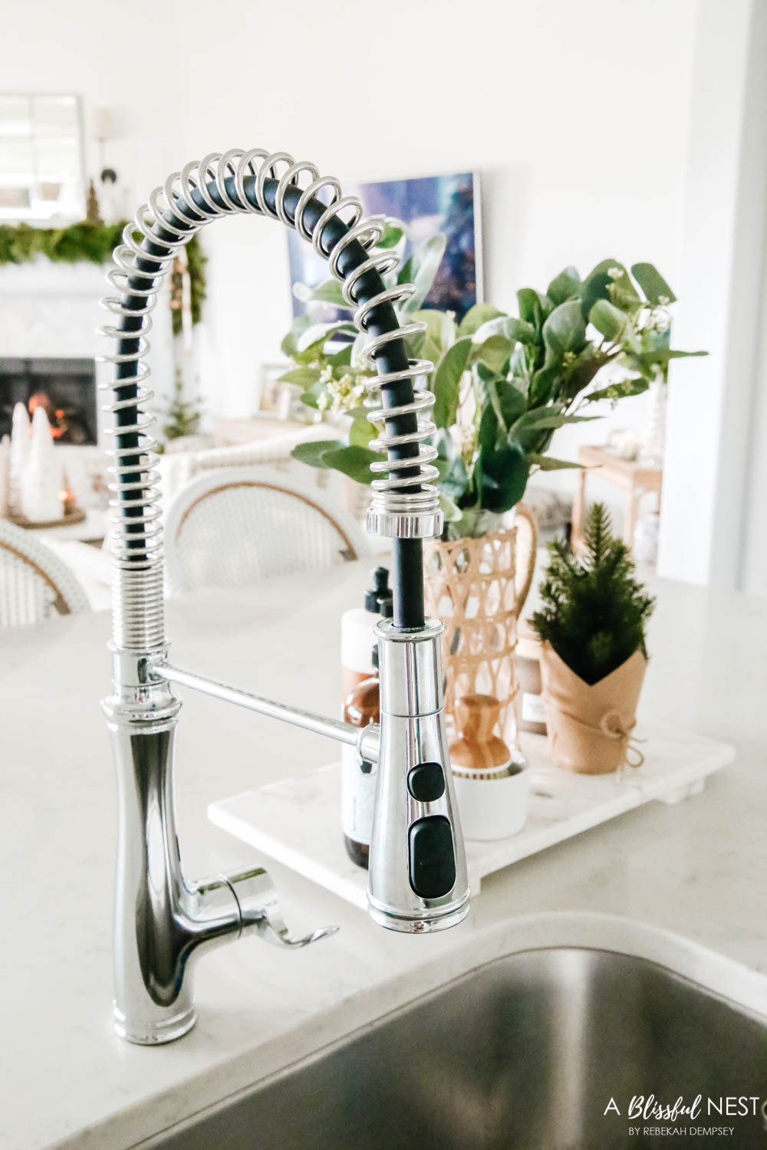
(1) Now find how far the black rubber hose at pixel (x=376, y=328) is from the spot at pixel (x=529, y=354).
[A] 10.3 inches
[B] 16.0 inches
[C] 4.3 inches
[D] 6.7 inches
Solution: [B]
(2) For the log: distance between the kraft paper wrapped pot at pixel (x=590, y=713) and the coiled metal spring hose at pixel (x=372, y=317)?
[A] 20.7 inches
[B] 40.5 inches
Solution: [A]
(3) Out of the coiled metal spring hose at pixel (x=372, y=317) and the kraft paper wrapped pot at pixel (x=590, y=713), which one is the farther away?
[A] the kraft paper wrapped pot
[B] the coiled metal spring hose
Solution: [A]
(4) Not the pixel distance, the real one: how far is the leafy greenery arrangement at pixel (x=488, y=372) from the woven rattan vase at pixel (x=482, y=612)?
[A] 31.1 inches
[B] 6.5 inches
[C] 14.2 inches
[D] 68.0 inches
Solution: [B]
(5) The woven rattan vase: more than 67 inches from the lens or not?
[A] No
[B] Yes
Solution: [A]
